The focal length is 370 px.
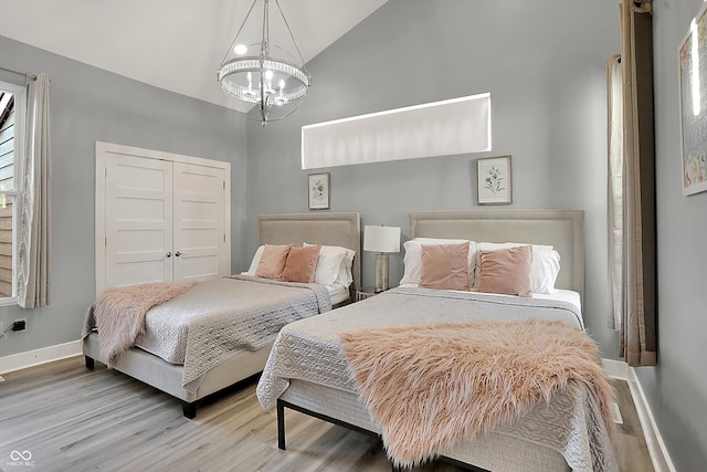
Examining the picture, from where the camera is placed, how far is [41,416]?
7.80ft

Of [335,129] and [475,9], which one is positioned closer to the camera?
[475,9]

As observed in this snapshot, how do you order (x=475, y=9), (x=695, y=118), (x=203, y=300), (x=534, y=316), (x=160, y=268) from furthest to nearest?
1. (x=160, y=268)
2. (x=475, y=9)
3. (x=203, y=300)
4. (x=534, y=316)
5. (x=695, y=118)

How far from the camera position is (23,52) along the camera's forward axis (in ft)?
10.4

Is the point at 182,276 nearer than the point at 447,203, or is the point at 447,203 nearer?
the point at 447,203

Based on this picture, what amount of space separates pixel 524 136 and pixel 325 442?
115 inches

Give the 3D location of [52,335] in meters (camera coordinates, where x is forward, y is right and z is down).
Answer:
(3.38, -2.76, 0.91)

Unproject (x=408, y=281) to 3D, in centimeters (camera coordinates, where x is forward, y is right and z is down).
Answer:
(336, 50, 41)

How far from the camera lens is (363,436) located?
2146mm

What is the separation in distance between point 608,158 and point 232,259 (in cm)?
432

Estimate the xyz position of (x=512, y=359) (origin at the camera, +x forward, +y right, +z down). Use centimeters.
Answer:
(144, 62, 48)

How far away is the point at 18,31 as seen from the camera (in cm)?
306

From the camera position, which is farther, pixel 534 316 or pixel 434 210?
pixel 434 210

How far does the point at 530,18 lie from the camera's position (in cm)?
324

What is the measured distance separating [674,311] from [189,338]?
8.39 feet

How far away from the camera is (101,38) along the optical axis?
3.36 m

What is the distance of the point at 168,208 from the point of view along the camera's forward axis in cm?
425

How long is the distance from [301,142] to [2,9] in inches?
109

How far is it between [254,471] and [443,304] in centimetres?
145

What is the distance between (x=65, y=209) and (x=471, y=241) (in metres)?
3.77

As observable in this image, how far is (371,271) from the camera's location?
4.09 m

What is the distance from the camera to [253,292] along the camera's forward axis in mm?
3217

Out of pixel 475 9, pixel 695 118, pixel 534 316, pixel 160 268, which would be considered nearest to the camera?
pixel 695 118
